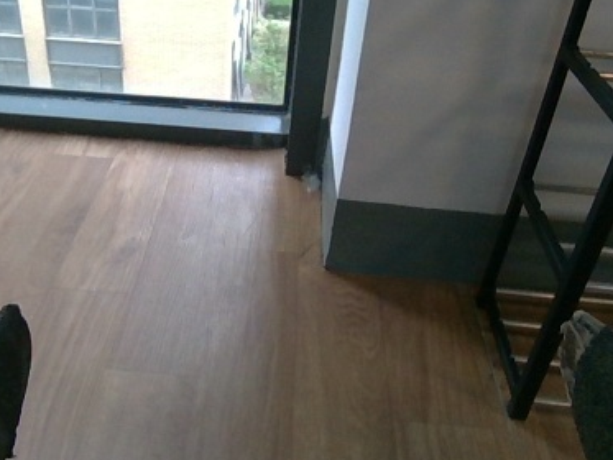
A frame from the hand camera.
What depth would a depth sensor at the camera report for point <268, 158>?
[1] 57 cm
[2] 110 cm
2
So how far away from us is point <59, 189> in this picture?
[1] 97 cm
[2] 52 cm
1
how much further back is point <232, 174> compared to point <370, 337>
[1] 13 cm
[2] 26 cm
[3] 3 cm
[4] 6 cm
2
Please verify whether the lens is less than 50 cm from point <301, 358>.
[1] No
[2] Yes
1
